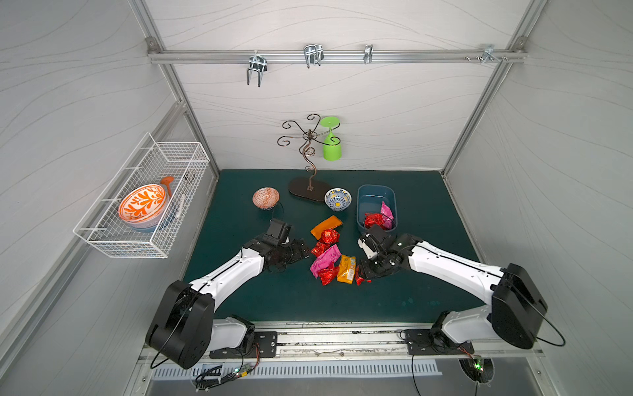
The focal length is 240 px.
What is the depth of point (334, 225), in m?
1.009
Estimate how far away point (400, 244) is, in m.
0.610
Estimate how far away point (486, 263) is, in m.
0.986
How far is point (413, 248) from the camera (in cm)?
58.2
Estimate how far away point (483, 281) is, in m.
0.459
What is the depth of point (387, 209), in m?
1.032
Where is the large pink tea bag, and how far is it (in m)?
(331, 255), 0.907 m
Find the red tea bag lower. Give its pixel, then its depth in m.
(328, 274), 0.865 m
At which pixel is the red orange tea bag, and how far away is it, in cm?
(329, 235), 96.8 cm
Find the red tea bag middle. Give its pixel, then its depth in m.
(319, 247), 0.938 m
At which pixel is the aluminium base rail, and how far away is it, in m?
(350, 341), 0.767 m
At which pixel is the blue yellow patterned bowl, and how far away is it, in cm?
(337, 199), 112.1 cm
